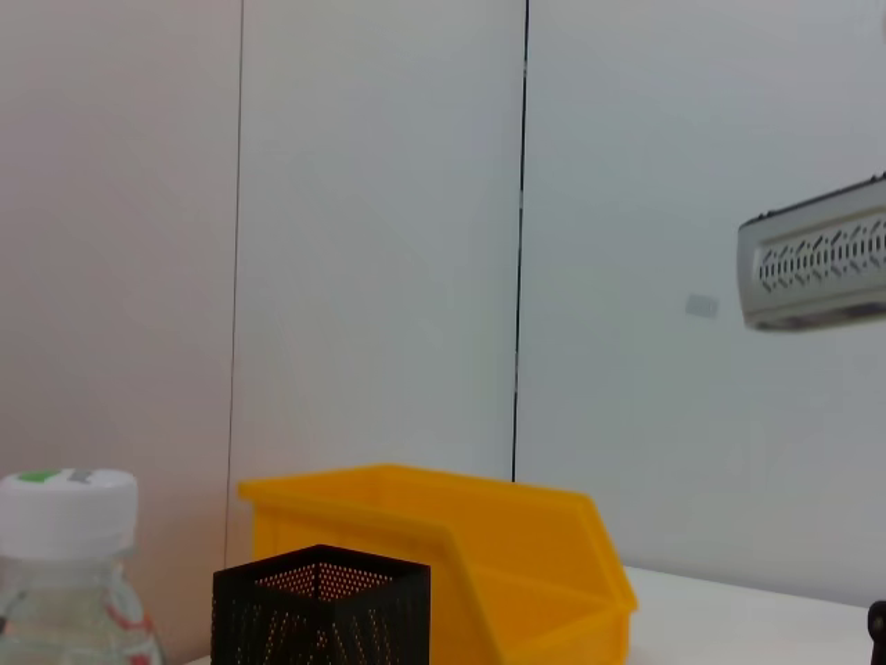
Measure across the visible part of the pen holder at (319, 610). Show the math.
Actual span ≈ 9.6 cm
Edges: (212, 604), (431, 604)
Apparent span = 431 - 212 = 219 px
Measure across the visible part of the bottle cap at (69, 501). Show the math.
Actual span ≈ 2.3 cm
Edges: (69, 468), (69, 560)
Apparent span = 560 - 468 = 92 px
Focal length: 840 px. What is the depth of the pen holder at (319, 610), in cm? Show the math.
Distance = focal length · actual span / apparent span = 840 · 9.6 / 219 = 36.8 cm
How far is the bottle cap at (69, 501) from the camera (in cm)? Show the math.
Distance = focal length · actual span / apparent span = 840 · 2.3 / 92 = 21.0 cm
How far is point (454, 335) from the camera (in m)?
0.832
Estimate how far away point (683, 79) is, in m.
0.830
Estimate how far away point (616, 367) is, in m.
0.863
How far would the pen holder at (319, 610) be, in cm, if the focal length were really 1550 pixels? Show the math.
Distance = focal length · actual span / apparent span = 1550 · 9.6 / 219 = 67.9 cm
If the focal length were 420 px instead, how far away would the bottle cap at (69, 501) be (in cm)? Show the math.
Distance = focal length · actual span / apparent span = 420 · 2.3 / 92 = 10.5 cm
